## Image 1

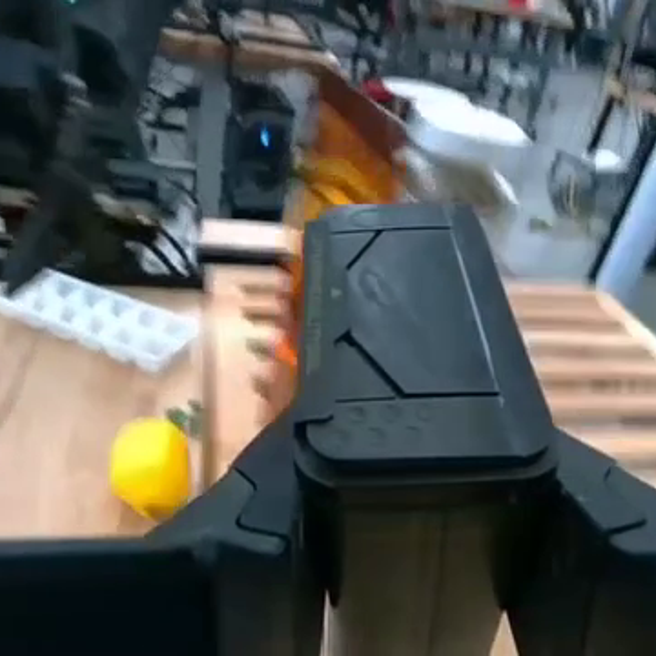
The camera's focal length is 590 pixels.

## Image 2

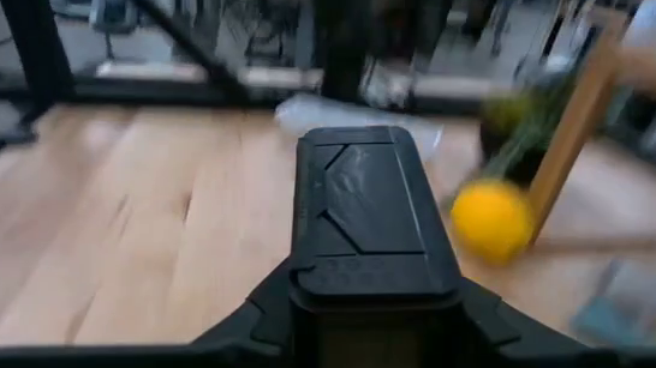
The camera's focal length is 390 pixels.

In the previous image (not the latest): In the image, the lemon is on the left.
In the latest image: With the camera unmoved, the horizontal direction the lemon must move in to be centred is left.
